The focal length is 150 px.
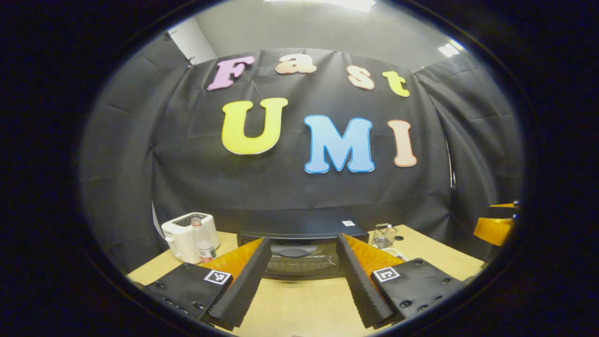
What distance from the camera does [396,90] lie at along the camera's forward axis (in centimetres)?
77.0

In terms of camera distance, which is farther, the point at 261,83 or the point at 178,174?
the point at 261,83

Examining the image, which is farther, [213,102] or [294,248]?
[213,102]

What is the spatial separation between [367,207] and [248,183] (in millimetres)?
618

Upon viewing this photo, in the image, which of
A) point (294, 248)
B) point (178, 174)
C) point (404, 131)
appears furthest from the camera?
point (404, 131)

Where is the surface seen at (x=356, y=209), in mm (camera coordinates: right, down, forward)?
(289, 220, 703)

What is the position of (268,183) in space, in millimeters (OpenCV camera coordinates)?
(-148, 64, 704)

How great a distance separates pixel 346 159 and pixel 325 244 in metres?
0.51

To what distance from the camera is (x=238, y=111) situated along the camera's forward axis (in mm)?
707

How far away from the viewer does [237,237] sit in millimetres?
341

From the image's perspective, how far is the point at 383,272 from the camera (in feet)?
0.20

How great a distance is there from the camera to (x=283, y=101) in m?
0.72

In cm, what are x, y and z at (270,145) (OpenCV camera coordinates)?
(-13.9, -14.2, 69.6)

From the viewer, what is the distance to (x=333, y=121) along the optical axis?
73.3 cm

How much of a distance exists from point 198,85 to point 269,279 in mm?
1308

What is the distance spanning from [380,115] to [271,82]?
69.3 cm

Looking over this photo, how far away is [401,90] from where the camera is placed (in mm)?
772

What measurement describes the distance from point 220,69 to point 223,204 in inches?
42.27

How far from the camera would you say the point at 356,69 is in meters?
0.76

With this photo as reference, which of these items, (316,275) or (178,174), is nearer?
(316,275)

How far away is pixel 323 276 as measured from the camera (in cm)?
34.6

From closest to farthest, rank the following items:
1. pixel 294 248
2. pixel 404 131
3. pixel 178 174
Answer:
1. pixel 294 248
2. pixel 178 174
3. pixel 404 131

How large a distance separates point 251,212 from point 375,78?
1259mm
